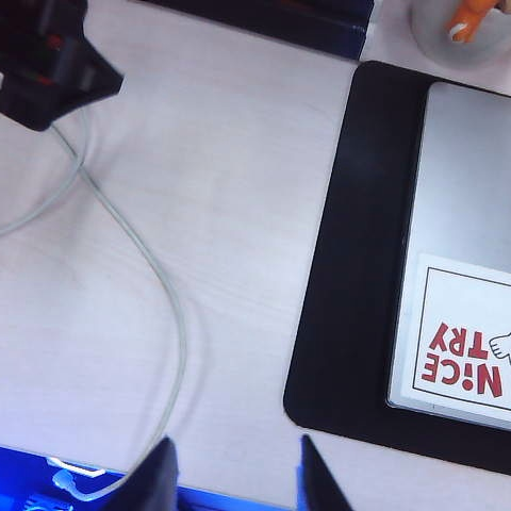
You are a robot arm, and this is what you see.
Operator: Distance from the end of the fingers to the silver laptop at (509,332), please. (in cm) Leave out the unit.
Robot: 25.7
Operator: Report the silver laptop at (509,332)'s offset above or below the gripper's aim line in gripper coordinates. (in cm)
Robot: down by 12.0
